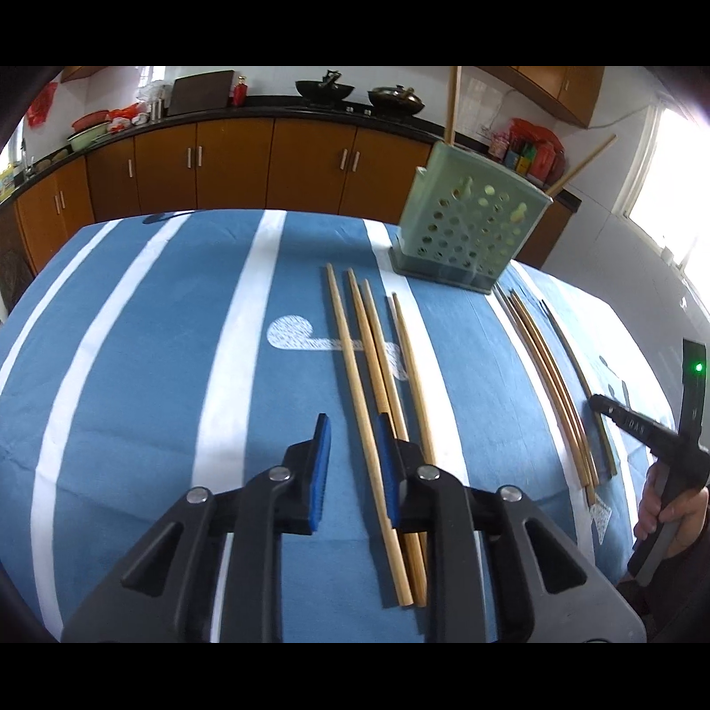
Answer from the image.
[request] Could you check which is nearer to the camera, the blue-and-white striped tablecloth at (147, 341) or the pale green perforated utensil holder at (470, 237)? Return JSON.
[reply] {"result": "blue-and-white striped tablecloth"}
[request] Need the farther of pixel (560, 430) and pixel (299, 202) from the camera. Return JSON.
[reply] {"result": "pixel (299, 202)"}
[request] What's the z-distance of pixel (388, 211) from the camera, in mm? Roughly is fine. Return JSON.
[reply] {"result_mm": 1298}
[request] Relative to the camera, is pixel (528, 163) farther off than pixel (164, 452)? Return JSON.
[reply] {"result": true}
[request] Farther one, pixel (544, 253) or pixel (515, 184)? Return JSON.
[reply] {"result": "pixel (544, 253)"}
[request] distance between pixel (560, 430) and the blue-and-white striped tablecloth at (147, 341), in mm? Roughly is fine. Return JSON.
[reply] {"result_mm": 346}
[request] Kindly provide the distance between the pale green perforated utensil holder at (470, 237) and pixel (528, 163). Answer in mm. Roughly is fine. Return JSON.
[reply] {"result_mm": 1933}
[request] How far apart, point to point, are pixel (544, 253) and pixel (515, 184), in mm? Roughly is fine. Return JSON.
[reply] {"result_mm": 1918}
